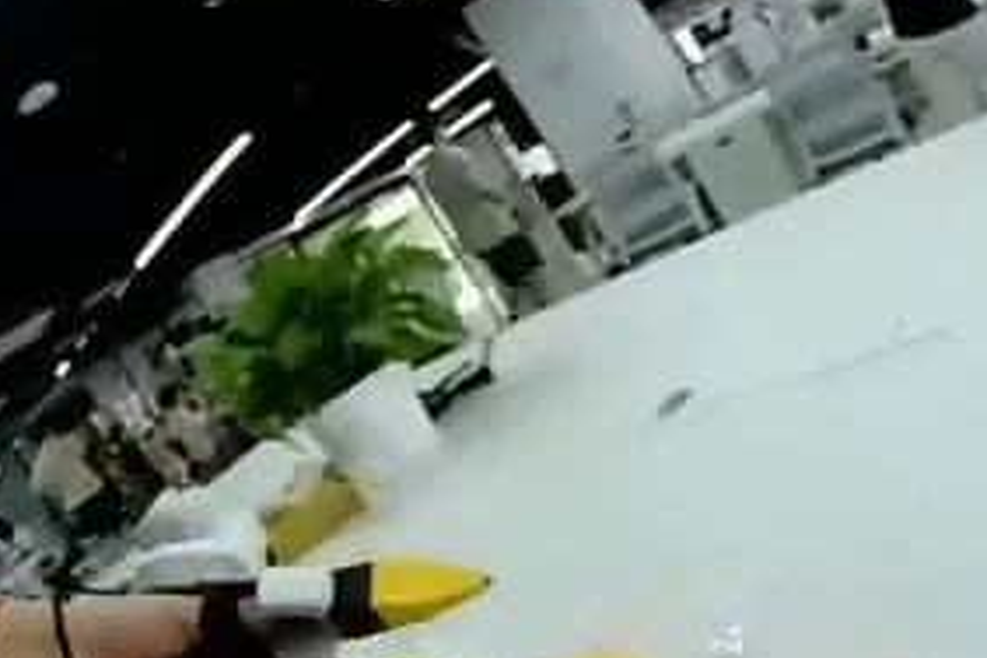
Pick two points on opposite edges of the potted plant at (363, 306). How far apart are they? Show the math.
Real size ≈ 25.5 cm
Endpoints: (306, 421), (395, 243)
Size in the image = sqrt((395 - 306)^2 + (421 - 243)^2) = 199 px
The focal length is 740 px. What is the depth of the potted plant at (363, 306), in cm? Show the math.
Distance from the camera = focal length * real size / size in the image = 740 * 25.5 / 199 = 94.8 cm
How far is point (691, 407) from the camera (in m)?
0.601
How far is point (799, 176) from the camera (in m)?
2.942
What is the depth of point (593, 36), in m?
5.095
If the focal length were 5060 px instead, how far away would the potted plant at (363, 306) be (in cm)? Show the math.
Distance from the camera = focal length * real size / size in the image = 5060 * 25.5 / 199 = 648.4 cm
